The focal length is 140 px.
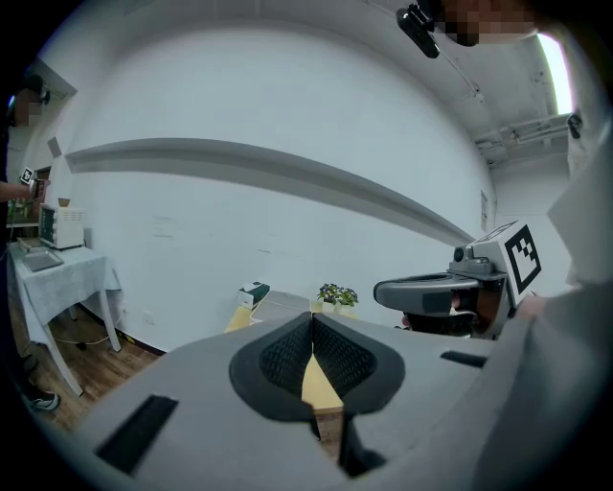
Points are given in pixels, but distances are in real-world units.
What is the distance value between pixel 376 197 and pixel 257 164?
77.6 cm

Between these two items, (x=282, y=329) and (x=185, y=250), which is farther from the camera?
(x=185, y=250)

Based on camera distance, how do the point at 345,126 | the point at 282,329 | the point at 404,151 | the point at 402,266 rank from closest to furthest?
the point at 282,329 < the point at 345,126 < the point at 404,151 < the point at 402,266

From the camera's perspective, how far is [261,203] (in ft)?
2.441

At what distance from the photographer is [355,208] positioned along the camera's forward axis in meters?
0.869

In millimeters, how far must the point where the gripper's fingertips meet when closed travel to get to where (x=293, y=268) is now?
716

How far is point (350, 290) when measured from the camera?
0.717m

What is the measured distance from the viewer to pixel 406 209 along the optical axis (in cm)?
97.0

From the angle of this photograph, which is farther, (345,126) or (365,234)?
(365,234)

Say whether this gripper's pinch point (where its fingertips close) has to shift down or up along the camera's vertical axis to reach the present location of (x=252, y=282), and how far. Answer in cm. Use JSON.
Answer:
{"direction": "down", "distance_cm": 16.6}

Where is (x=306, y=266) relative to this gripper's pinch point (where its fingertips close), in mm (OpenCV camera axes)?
(-19, 79, 721)

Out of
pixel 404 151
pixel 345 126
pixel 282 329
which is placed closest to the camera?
pixel 282 329

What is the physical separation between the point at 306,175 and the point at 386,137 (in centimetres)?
54.8

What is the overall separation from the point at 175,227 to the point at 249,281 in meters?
0.526

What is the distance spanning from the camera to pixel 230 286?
74.1cm

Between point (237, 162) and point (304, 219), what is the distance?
19.42 inches

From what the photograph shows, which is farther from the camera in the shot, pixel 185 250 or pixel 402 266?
pixel 402 266

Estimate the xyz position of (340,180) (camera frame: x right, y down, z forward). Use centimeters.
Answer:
(19.1, -36.7, 79.8)

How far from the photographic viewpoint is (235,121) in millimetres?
524

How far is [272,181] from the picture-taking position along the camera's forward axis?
0.744 metres

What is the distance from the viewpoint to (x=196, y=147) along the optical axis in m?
0.573

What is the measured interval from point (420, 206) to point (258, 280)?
3.793 ft

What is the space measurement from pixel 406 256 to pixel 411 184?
0.550 meters

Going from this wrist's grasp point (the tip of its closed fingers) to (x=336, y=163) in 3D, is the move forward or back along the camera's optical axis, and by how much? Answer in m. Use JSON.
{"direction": "forward", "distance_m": 0.541}

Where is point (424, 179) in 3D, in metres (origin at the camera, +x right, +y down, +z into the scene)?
(0.805, -0.438, 0.789)

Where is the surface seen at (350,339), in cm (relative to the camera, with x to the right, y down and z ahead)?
(2.2, 5.0, 6.5)

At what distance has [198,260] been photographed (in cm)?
68.9
